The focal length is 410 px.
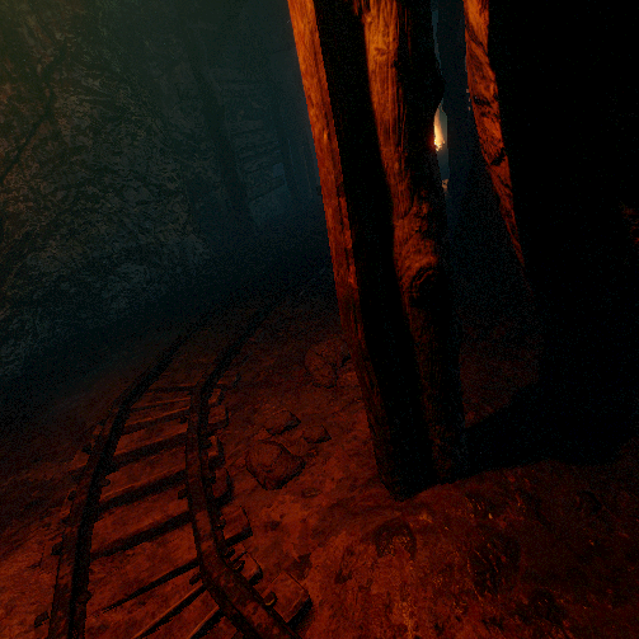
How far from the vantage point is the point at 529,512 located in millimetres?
2188

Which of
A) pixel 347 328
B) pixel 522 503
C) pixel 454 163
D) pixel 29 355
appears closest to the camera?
pixel 347 328

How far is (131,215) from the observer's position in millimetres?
6232

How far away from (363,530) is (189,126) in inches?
288

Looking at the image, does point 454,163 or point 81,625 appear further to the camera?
point 454,163

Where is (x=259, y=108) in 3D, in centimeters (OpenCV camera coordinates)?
(-141, -509, 954)

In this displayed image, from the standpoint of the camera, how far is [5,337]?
493cm

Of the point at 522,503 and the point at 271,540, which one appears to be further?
the point at 271,540

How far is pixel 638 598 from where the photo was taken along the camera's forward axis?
1776mm

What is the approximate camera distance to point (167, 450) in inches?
134

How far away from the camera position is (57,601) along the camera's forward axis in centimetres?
220

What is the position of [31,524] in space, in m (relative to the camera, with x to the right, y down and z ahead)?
(-1.95, 1.38, 2.99)

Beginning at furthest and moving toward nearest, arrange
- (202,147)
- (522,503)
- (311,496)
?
1. (202,147)
2. (311,496)
3. (522,503)

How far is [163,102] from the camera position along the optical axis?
6893mm

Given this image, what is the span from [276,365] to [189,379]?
84 centimetres

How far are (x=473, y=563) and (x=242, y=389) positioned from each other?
2.35m

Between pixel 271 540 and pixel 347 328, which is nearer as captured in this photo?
pixel 347 328

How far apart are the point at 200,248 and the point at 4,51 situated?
131 inches

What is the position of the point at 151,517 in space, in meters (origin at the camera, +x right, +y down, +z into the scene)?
(-1.02, 1.20, 2.65)

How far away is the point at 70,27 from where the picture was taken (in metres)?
5.08

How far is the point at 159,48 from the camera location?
6.79 m

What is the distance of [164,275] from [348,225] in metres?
5.62

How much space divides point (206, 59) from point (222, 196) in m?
2.35
